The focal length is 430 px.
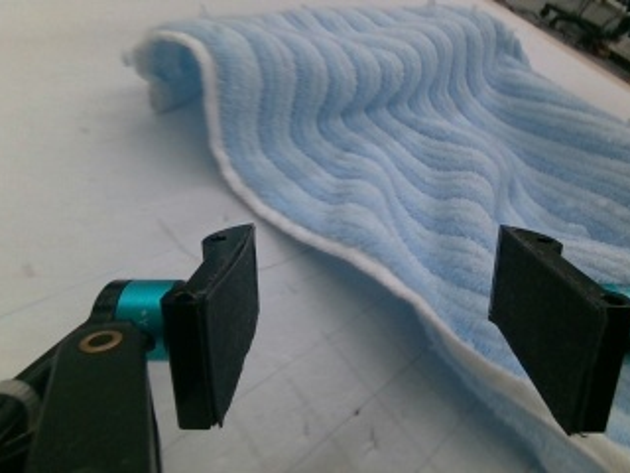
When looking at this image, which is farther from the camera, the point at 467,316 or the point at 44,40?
the point at 44,40

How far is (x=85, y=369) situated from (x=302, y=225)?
0.113 meters

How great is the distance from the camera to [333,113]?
20.3 cm

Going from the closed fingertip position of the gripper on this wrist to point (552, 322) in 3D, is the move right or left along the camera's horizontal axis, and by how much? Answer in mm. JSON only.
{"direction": "right", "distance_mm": 27}

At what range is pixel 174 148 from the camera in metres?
0.185

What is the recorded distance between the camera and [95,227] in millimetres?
148

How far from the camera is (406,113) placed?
0.225 m

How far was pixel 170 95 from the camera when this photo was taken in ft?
0.644

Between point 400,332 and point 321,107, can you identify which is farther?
point 321,107

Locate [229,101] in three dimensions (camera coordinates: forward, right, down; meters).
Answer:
(0.174, -0.034, -0.055)

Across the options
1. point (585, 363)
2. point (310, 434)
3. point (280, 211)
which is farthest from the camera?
point (280, 211)

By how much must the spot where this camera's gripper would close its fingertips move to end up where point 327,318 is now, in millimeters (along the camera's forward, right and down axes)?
(35, -11, 22)

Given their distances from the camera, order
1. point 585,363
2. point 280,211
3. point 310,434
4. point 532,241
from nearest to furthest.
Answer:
point 585,363, point 532,241, point 310,434, point 280,211

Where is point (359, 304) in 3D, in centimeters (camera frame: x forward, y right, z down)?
(15.3, 1.6, 2.4)

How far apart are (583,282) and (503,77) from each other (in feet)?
0.758

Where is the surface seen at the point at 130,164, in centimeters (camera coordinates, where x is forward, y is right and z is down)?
(17.2, -7.3, -2.9)

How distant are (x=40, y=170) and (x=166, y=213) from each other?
48mm

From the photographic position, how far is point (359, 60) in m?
0.202

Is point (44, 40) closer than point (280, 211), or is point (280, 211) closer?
point (280, 211)

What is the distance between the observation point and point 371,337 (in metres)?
0.146

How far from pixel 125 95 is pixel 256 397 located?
0.152 metres

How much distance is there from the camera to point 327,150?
0.651 feet

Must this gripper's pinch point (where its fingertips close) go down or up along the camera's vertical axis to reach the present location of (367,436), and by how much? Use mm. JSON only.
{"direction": "down", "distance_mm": 51}

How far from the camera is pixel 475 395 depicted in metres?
0.132

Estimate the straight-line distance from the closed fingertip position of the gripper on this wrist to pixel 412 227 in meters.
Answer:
0.069

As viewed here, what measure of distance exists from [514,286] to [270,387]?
0.249 feet

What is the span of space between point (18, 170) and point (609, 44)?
3.579 m
